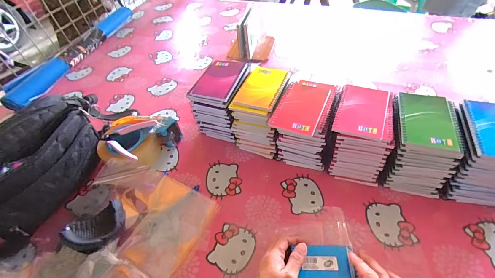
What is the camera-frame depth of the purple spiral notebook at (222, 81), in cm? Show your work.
Opposite edges: (186, 95), (250, 65)
True size parallel to the image plane ≈ 15.7 cm
Apparent size = sqrt((250 - 186)^2 + (95 - 65)^2) = 71 px
Focal length ≈ 270 px
Depth = focal length * true size / apparent size = 270 * 15.7 / 71 = 59.7 cm
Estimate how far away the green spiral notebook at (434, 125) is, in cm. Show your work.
Opposite edges: (430, 95), (430, 153)
True size parallel to the image plane ≈ 10.0 cm
Apparent size = 153 - 95 = 58 px
Depth = focal length * true size / apparent size = 270 * 10.0 / 58 = 46.6 cm
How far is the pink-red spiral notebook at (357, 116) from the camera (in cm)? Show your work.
Opposite edges: (337, 107), (387, 117)
True size parallel to the image plane ≈ 9.2 cm
Apparent size = sqrt((387 - 337)^2 + (117 - 107)^2) = 51 px
Depth = focal length * true size / apparent size = 270 * 9.2 / 51 = 48.7 cm
